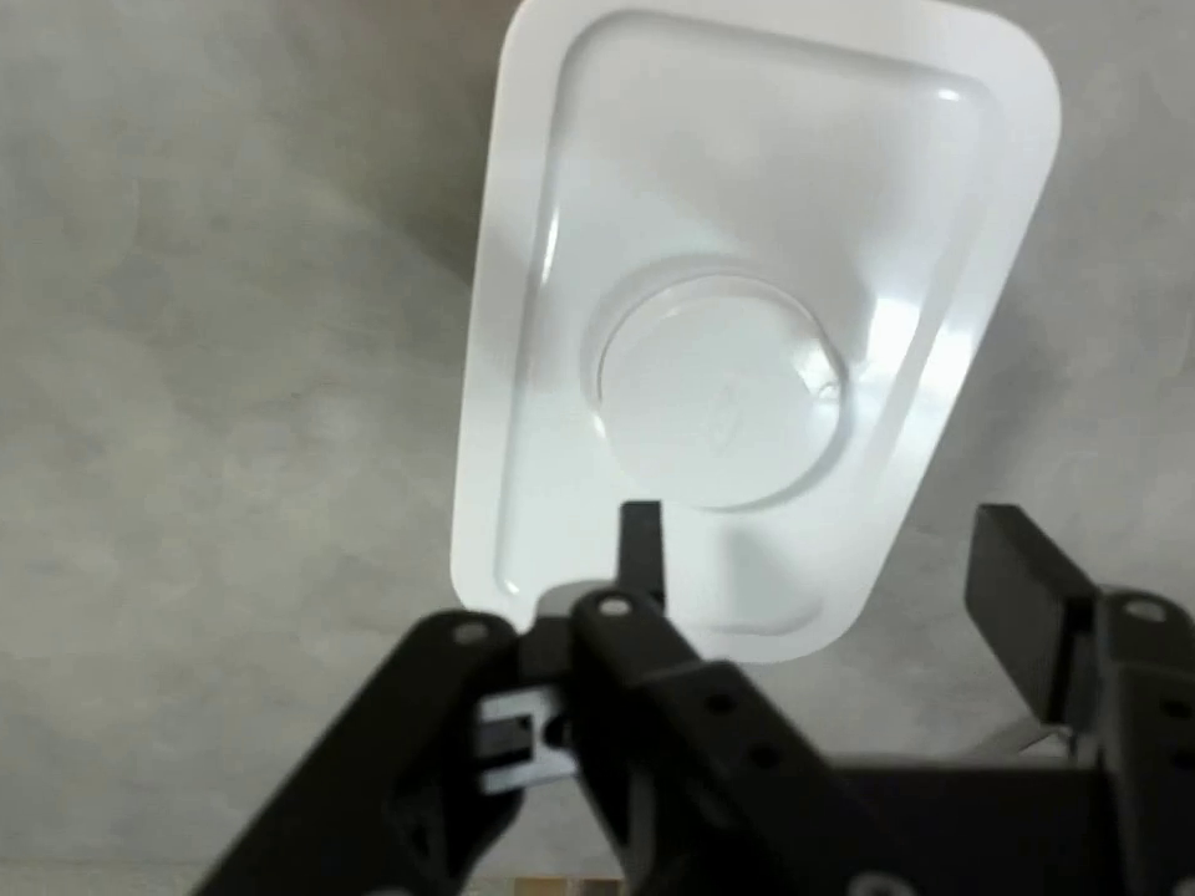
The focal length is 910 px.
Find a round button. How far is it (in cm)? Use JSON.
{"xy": [723, 392], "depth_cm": 19.3}
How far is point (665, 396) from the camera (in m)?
0.192
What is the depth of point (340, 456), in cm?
39.4
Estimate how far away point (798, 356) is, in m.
0.191
